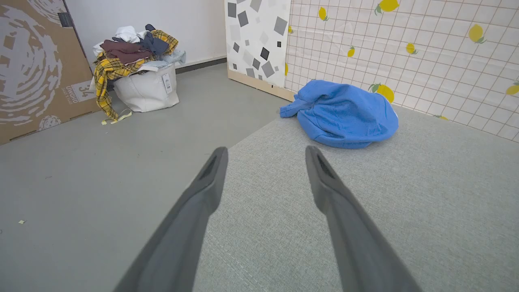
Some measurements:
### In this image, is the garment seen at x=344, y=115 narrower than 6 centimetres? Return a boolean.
False

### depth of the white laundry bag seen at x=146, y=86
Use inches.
About 44.2 inches

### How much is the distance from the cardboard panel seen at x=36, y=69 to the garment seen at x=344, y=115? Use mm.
About 1393 millimetres

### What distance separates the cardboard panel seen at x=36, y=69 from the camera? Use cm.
About 91.3 centimetres

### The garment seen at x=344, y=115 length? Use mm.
About 180 millimetres

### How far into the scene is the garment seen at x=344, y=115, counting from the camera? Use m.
About 0.326 metres

